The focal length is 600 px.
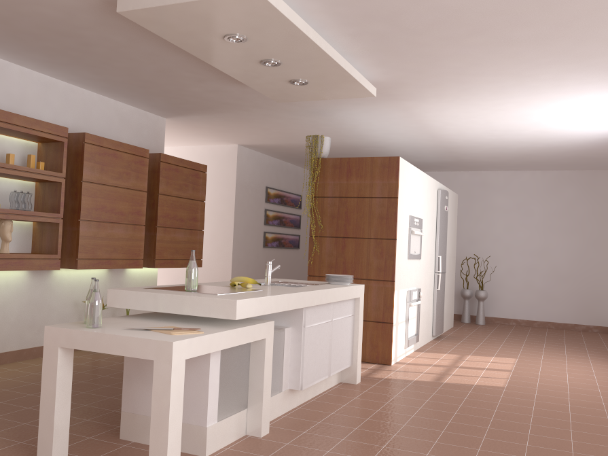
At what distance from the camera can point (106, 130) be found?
19.7 ft

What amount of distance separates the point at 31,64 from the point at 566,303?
8217mm

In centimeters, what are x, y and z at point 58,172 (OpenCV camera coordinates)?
(-204, -46, 496)

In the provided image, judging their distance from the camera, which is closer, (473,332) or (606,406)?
(606,406)

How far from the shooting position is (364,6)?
3524 mm

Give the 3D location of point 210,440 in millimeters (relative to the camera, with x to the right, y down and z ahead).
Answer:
(-475, 1080, 3064)

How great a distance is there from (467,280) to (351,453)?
24.1ft

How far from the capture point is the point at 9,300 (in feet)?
16.4

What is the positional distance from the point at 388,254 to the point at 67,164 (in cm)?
306

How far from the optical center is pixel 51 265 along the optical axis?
4918 mm

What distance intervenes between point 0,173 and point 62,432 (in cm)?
244

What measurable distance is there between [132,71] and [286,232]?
5345mm

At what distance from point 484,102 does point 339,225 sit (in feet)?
5.86

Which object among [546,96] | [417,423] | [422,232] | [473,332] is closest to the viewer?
[417,423]

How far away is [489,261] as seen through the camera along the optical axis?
393 inches

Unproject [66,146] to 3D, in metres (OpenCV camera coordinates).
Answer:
(-2.00, -0.69, 5.03)

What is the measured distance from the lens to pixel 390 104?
5818 millimetres

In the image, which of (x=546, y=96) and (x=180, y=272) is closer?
(x=546, y=96)

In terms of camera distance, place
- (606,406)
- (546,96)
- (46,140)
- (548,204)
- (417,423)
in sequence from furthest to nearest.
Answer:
(548,204) → (546,96) → (46,140) → (606,406) → (417,423)

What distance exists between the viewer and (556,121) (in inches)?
246

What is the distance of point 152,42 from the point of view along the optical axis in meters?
4.30

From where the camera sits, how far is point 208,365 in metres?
3.04

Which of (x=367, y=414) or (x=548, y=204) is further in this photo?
(x=548, y=204)
